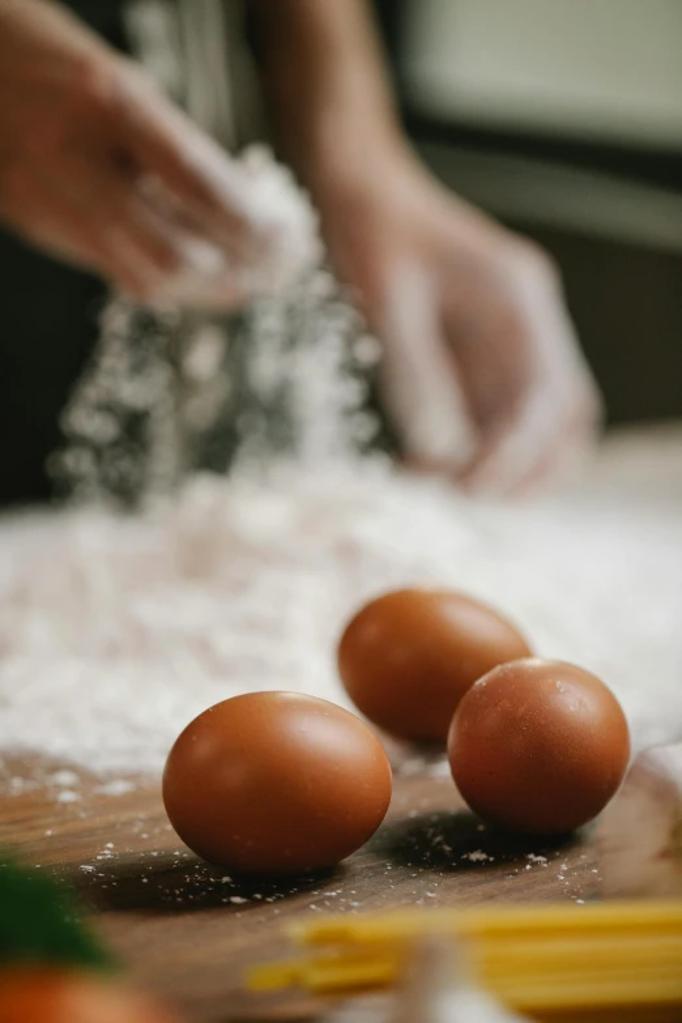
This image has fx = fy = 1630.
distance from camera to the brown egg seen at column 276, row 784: 397 millimetres
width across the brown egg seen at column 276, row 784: 44 millimetres
